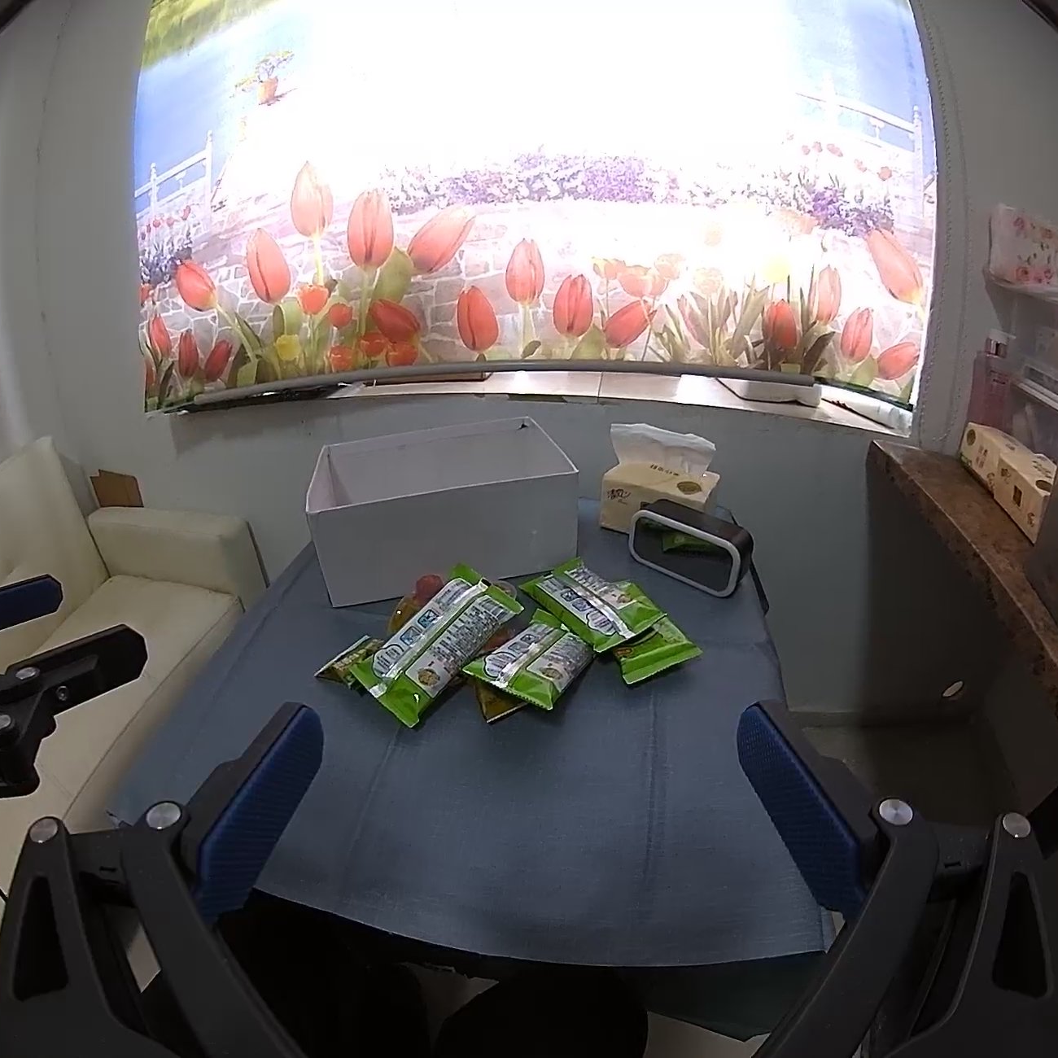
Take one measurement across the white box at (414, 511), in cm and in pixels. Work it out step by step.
Physical size ≈ 28.2 cm
Opposite edges: (310, 529), (577, 485)
Size in pixels = sqrt((577 - 310)^2 + (529 - 485)^2) = 271 px
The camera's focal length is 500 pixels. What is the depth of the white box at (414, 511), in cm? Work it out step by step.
Distance = focal length * physical size / size in pixels = 500 * 28.2 / 271 = 52.0 cm
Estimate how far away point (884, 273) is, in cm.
53.5
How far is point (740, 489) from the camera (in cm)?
76.7
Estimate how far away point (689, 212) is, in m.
0.552
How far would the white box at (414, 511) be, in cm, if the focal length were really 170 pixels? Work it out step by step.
Distance = focal length * physical size / size in pixels = 170 * 28.2 / 271 = 17.7 cm
